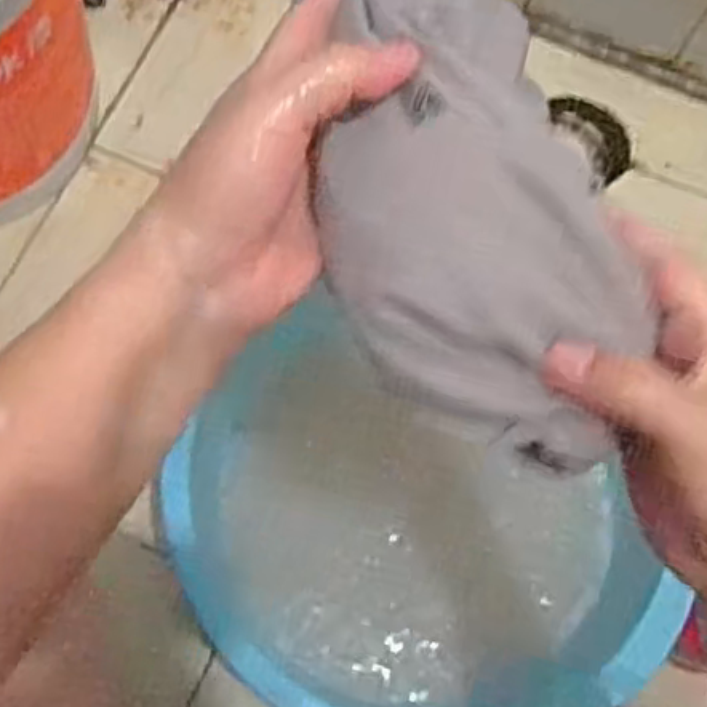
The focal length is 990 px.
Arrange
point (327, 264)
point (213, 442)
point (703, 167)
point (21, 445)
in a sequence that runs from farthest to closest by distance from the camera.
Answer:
point (703, 167) > point (213, 442) > point (327, 264) > point (21, 445)

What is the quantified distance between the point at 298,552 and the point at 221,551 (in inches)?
2.19

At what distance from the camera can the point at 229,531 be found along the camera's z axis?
2.315 ft

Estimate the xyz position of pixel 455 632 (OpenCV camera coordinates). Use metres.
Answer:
(0.072, 0.198, 0.711)

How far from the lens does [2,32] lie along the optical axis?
649 mm

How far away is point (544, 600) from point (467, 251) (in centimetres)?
45.3

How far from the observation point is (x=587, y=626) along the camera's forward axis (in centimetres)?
70.0

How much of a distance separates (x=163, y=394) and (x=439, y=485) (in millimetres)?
436

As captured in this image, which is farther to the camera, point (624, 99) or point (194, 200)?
point (624, 99)

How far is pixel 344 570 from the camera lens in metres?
0.718

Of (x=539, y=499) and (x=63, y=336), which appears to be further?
(x=539, y=499)

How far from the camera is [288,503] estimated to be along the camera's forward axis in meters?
0.719

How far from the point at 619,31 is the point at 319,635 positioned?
2.088ft

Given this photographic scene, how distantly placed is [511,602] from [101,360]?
1.570ft

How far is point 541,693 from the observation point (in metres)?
0.693

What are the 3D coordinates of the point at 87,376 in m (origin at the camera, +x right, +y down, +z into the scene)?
(-0.085, 0.007, 0.312)

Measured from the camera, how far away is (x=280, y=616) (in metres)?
0.701

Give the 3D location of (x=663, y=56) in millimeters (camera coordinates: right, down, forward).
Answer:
(299, -287, 964)

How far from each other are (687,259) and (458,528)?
0.364 metres

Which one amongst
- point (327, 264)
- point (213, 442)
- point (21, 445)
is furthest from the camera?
point (213, 442)

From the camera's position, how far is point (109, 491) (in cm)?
32.8

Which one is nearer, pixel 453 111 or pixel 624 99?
pixel 453 111

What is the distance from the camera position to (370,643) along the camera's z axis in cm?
70.6
